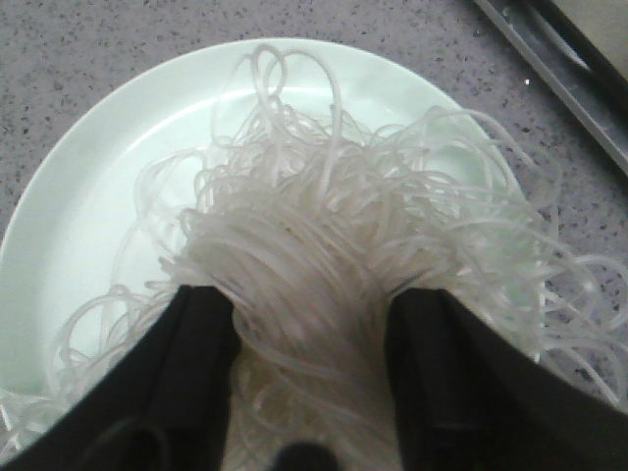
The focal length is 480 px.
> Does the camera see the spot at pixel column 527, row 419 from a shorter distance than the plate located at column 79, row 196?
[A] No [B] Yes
B
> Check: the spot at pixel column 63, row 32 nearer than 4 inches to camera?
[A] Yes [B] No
B
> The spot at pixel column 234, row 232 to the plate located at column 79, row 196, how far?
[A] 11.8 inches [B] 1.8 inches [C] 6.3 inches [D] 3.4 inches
D
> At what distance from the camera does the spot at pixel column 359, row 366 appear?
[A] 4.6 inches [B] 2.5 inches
A
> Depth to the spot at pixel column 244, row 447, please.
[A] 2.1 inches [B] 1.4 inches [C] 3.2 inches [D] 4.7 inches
D
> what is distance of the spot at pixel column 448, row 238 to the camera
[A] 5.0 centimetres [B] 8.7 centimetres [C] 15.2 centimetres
C
